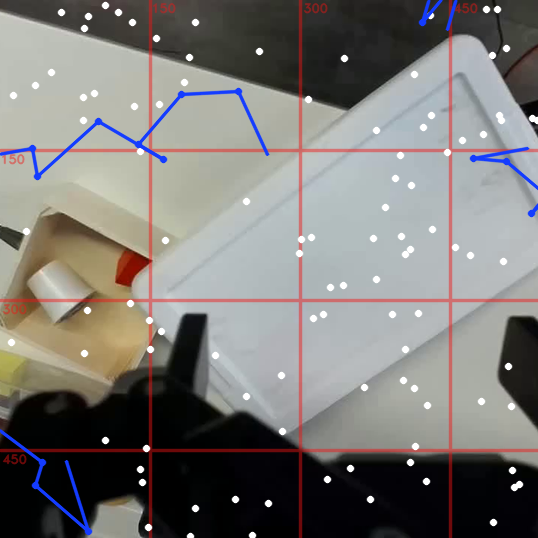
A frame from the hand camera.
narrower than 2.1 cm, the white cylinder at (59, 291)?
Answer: no
